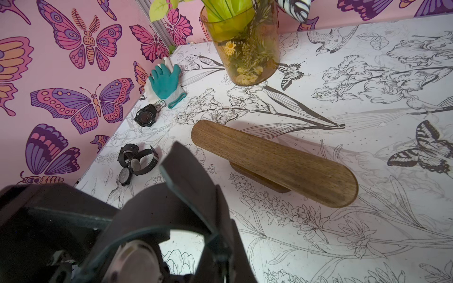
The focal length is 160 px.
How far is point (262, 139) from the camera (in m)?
0.235
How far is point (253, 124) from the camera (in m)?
0.362
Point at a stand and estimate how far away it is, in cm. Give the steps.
Location: (274, 161)
Edge pixels: (191, 139), (358, 193)
Size in the image = sqrt((358 - 191)**2 + (193 - 139)**2) = 176 px
Actual size ~ 24.5 cm
Depth = focal length * actual size / size in the image = 160 * 24.5 / 176 = 22.3 cm
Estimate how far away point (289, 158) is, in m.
0.211
